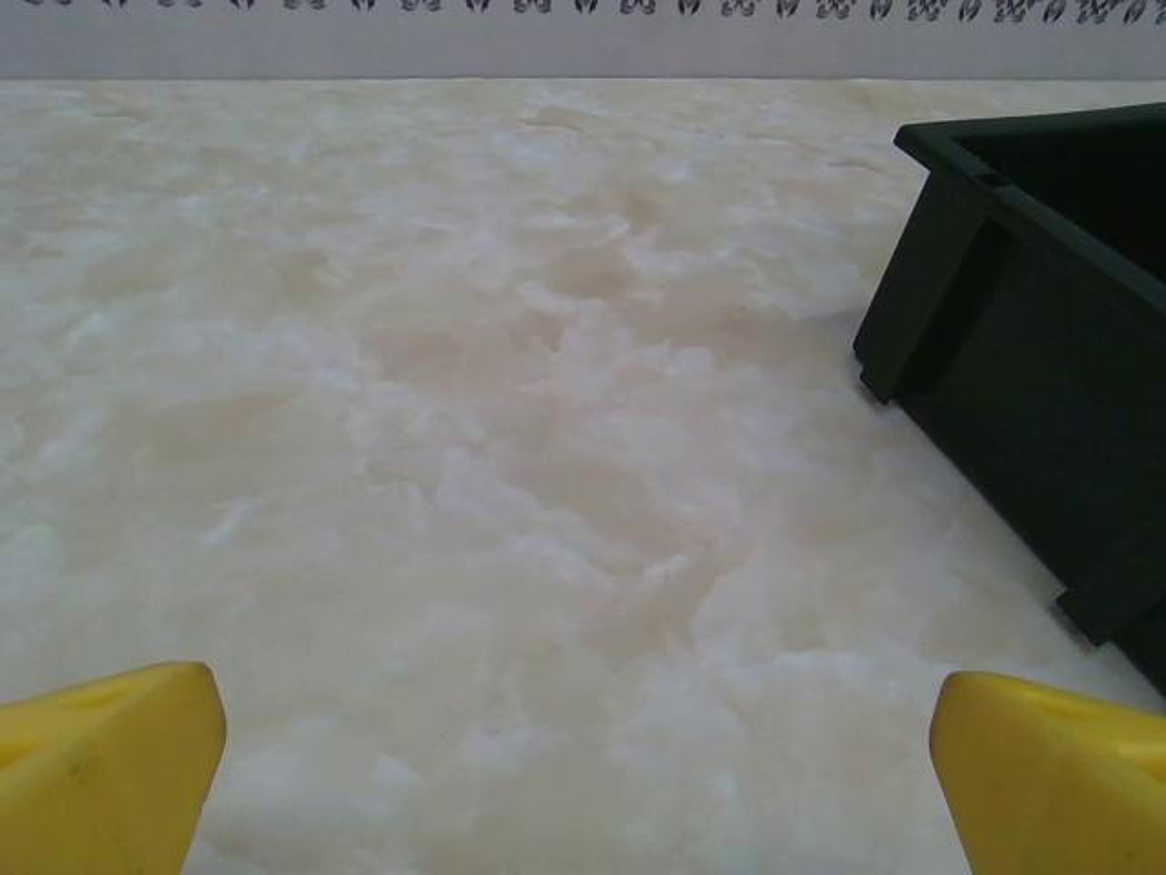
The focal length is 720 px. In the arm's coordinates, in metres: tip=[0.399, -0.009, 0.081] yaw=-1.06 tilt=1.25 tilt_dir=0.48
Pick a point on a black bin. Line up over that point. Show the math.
Black bin: pixel (1013, 329)
Where the gripper would land: (545, 860)
Offset right in the picture ≈ 0.119 m
Offset up in the picture ≈ 0.116 m
Picture right, in the arm's axes = (cos(yaw), sin(yaw)) = (cos(-1.06), sin(-1.06)) = (0.489, -0.872)
Picture up, in the arm's axes = (-sin(yaw), cos(yaw)) = (0.872, 0.489)
Move = offset right × picture right + offset up × picture up = 0.119 × (0.489, -0.872) + 0.116 × (0.872, 0.489) = (0.159, -0.047) m
New position = tip + move = (0.399, -0.009) + (0.159, -0.047) = (0.558, -0.056) m
Distance to move = √(0.159² + (-0.047)²) = 0.166 m
Lined up before moving (within 0.02 m)? 0.166 ≥ 0.02, so no
